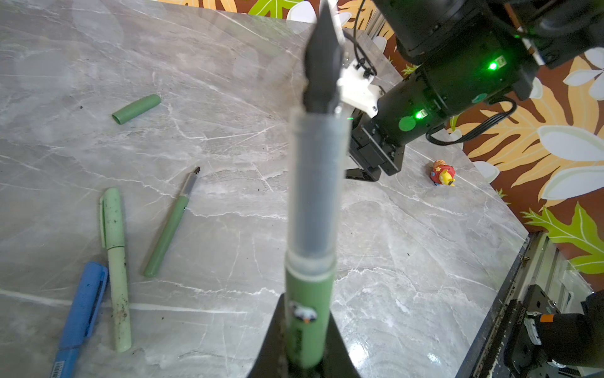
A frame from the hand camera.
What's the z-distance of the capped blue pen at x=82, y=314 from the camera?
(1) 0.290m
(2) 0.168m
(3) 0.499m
(2)
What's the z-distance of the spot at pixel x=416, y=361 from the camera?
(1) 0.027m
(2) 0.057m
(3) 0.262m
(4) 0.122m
(3)
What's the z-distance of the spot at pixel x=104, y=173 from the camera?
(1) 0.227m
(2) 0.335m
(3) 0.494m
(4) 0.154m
(1)
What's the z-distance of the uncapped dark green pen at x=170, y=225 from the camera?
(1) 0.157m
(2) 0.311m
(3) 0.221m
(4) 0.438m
(3)
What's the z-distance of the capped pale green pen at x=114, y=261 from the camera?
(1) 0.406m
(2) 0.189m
(2)
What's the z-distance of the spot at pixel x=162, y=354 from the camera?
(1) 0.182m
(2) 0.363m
(1)
